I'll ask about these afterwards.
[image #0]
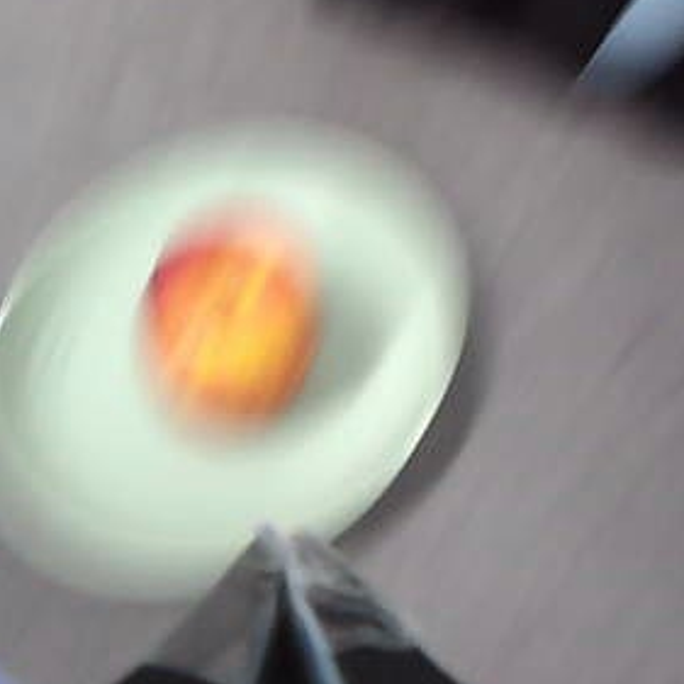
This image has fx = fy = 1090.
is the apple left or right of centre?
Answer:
Left.
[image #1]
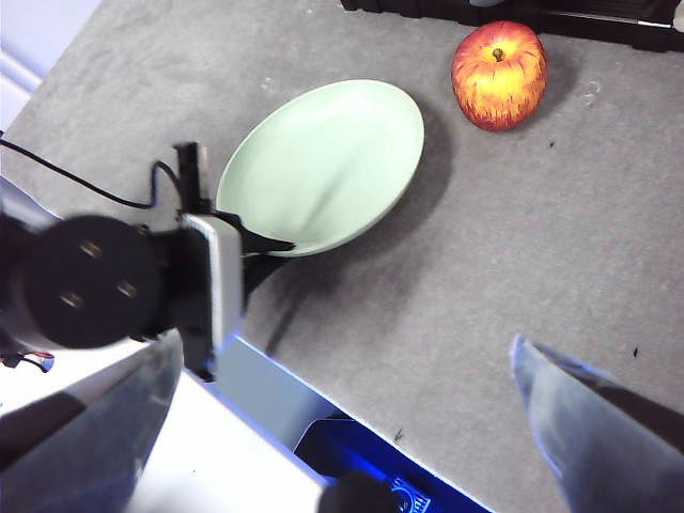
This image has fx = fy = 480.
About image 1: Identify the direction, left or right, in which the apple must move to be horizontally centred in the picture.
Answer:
Left.
